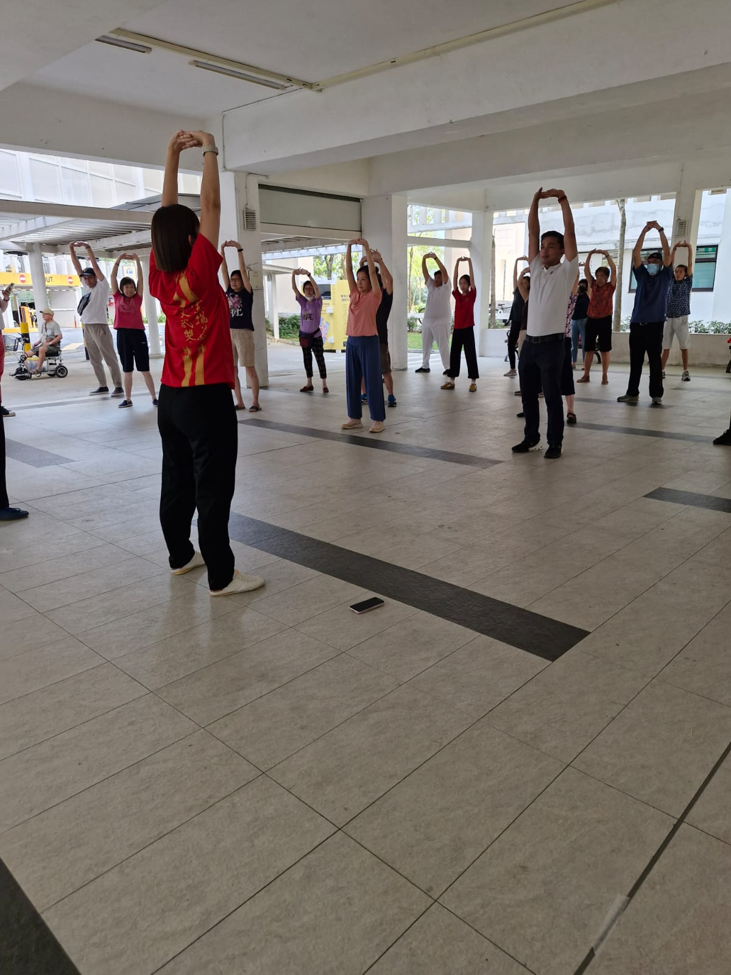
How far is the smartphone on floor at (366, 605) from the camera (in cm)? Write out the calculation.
Edges: (351, 611), (383, 599)
Real span ≈ 14.8 cm
Apparent span = √((383 - 351)² + (611 - 599)²) = 34 px
Focal length ≈ 670 px
Distance from the camera = focal length · real span / apparent span = 670 · 14.8 / 34 = 291.6 cm
